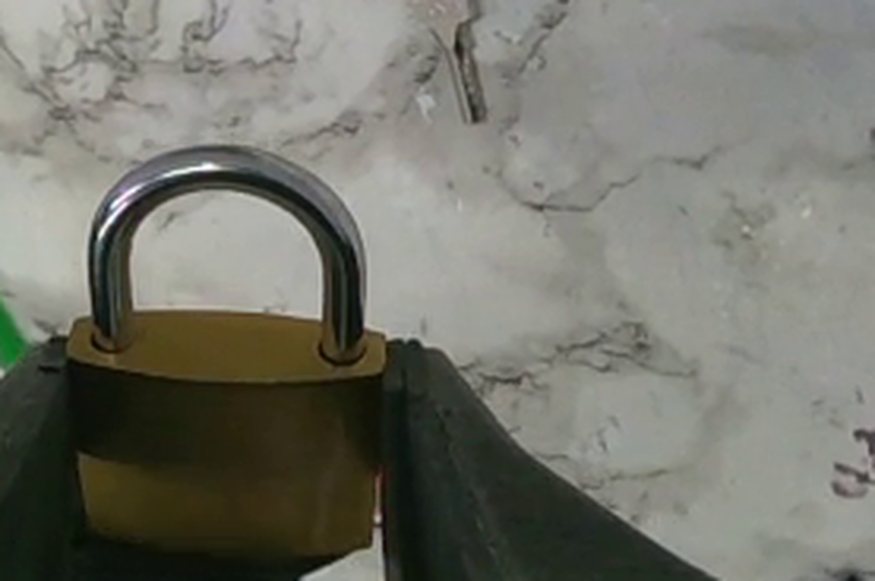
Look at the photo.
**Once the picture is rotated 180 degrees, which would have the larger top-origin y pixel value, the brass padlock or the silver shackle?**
the silver shackle

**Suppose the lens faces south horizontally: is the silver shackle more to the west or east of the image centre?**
east

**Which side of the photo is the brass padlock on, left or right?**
left

